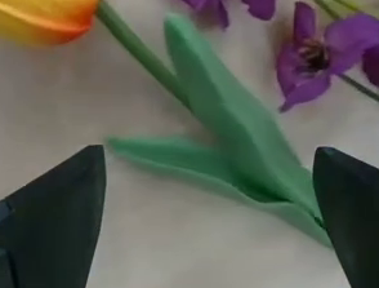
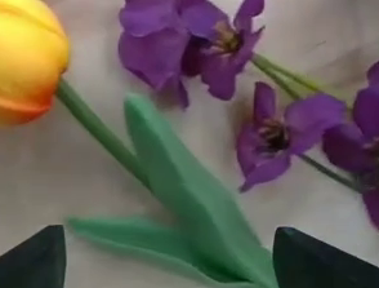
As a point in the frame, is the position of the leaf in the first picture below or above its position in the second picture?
Above
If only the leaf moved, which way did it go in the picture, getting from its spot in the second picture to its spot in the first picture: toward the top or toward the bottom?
Toward the top
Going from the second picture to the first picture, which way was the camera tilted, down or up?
Down
